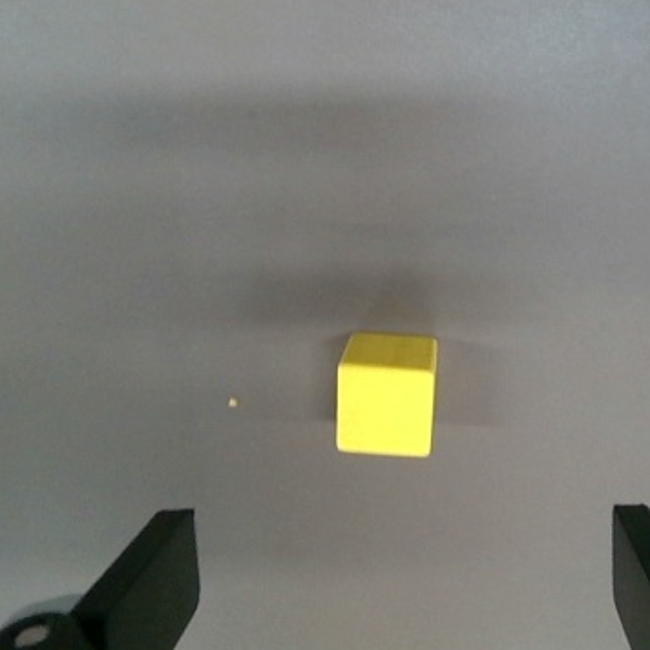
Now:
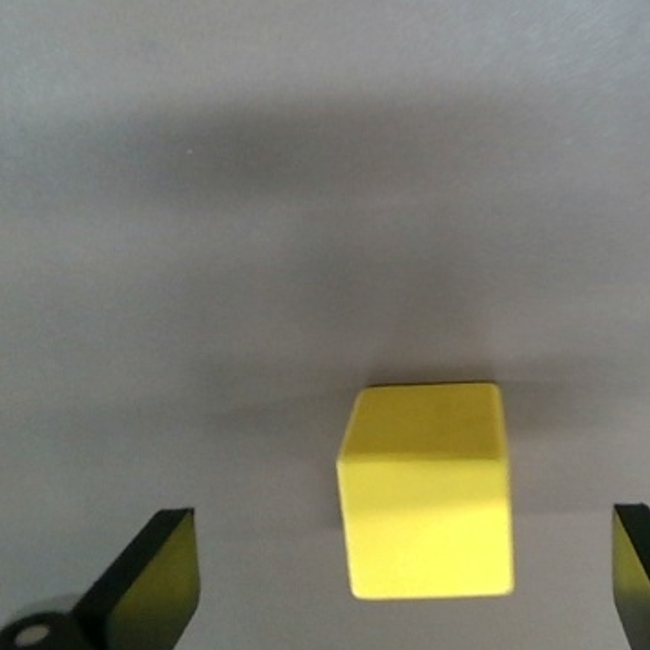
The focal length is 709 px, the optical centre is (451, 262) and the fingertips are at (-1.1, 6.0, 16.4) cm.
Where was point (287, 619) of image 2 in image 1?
[288, 475]
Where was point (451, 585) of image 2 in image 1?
[395, 445]
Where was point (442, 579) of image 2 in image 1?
[390, 442]
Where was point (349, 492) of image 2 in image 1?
[343, 383]
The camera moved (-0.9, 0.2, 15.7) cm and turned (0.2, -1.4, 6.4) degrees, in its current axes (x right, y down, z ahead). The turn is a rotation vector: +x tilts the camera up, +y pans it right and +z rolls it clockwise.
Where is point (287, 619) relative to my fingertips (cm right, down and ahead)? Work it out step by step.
Same point in image 1: (288, 475)
Lens distortion: small
Without the rotation = (288, 475) rotated by (-0.2, 1.4, -6.4) degrees = (331, 492)
Parallax in y = 492 - 619 = -127 px
Pixels from centre = 492 - 262 = 230 px
Depth = (focal length × move down - pixels from centre × move ahead) / parallax = (709 × 0.2 - 230 × 15.7) / (-127) = (141.8 - 3611) / (-127) = -3469.2 / (-127) = 27.3 cm
Right of the camera ≈ -6.4 cm
Down from the camera ≈ 13.9 cm
Offset = (right, down, depth) - fingertips = (-6.4, 13.9, 27.3) - (-1.1, 6.0, 16.4) = (-5.3, 7.9, 10.9) cm
If I closed now, would that point be between the fingertips? no
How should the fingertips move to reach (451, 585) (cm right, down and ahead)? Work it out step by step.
Same point in image 1: (395, 445)
Lens distortion: small
Without the rotation = (395, 445) rotated by (-0.2, 1.4, -6.4) degrees = (433, 452)
Parallax in y = 452 - 585 = -133 px
Pixels from centre = 452 - 262 = 190 px
Depth = (focal length × move down - pixels from centre × move ahead) / parallax = (709 × 0.2 - 190 × 15.7) / (-133) = (141.8 - 2983) / (-133) = -2841.2 / (-133) = 21.4 cm
Right of the camera = (x - centre x) × depth / focal length = (451 - 451) × 21.4 / 709 = 0.0 cm
Down from the camera = (y - centre y) × depth / focal length = (585 - 262) × 21.4 / 709 = 9.7 cm
Offset = (right, down, depth) - fingertips = (0.0, 9.7, 21.4) - (-1.1, 6.0, 16.4) = (1.1, 3.7, 5.0) cm
If I closed now, would that point be between the fingertips? no
